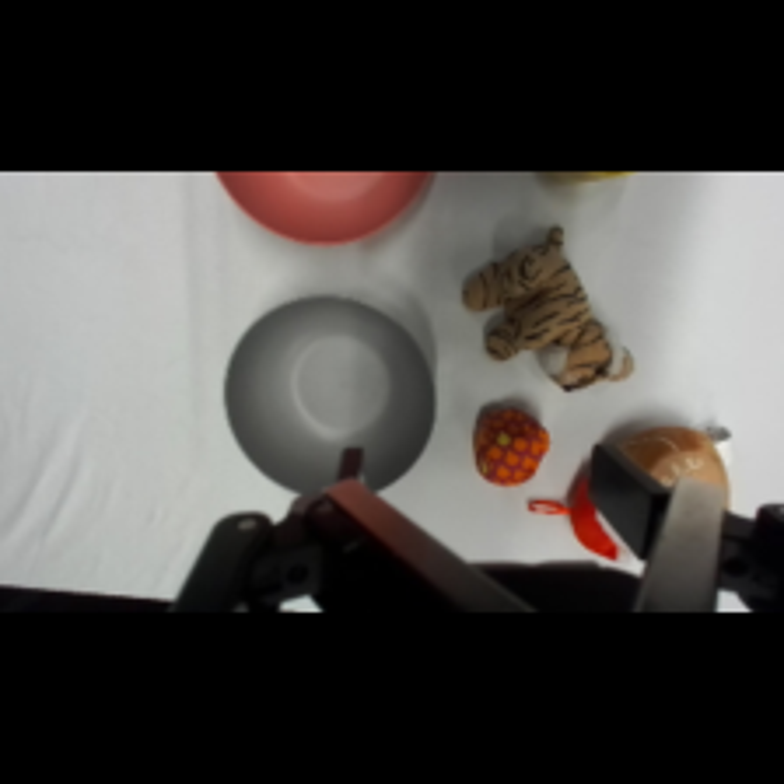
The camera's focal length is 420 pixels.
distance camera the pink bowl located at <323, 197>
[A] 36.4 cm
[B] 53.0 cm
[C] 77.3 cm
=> [A] 36.4 cm
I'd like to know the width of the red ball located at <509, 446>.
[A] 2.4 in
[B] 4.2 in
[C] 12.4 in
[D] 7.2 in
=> [A] 2.4 in
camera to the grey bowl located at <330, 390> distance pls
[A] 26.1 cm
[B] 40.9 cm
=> [B] 40.9 cm
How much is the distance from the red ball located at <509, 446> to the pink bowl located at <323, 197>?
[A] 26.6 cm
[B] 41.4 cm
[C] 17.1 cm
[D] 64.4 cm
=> [A] 26.6 cm
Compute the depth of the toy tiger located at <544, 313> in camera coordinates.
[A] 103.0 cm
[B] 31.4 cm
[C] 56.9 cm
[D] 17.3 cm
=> [B] 31.4 cm
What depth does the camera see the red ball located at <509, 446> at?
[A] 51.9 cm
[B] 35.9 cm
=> [B] 35.9 cm
